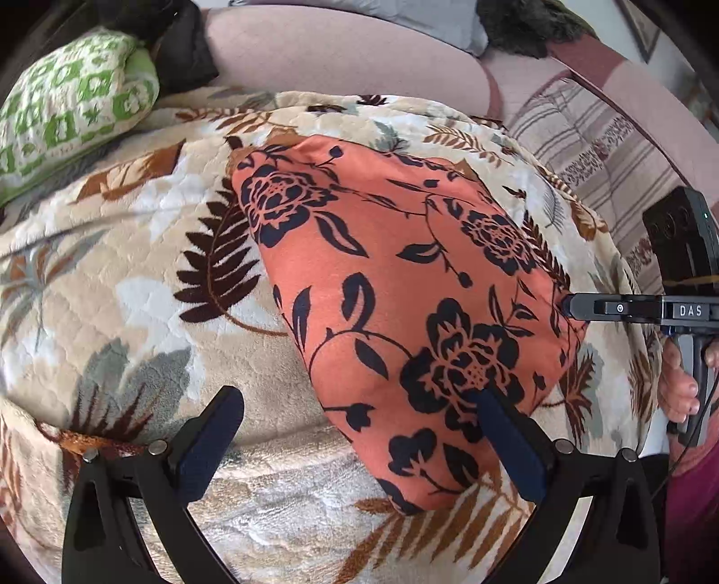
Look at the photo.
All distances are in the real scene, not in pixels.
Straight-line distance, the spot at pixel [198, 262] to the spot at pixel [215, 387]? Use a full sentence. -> Taking depth into account, the spot at pixel [198, 262] and the spot at pixel [215, 387] are 9.3 centimetres apart.
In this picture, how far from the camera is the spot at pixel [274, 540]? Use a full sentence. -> The z-distance from the camera to the spot at pixel [274, 540] is 10.0 centimetres.
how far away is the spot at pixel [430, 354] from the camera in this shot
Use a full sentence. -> The spot at pixel [430, 354] is at a depth of 12.3 centimetres.
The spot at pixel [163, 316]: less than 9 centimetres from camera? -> Nope.
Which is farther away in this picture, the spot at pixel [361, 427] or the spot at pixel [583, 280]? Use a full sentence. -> Of the spot at pixel [361, 427] and the spot at pixel [583, 280], the one sitting further away is the spot at pixel [583, 280].
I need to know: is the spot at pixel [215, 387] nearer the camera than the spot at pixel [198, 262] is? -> Yep.
